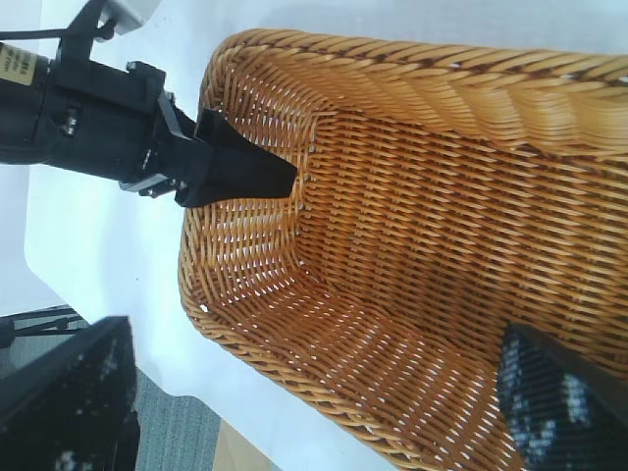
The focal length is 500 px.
### What's the depth to point (560, 130)?
The depth is 9.3 inches.

### What's the depth to point (537, 373)?
The depth is 4.1 inches.

### What's the depth to point (341, 141)?
The depth is 13.4 inches.

### What's the depth to point (292, 318)?
The depth is 12.7 inches.

### What's the depth to point (305, 94)?
The depth is 12.5 inches.

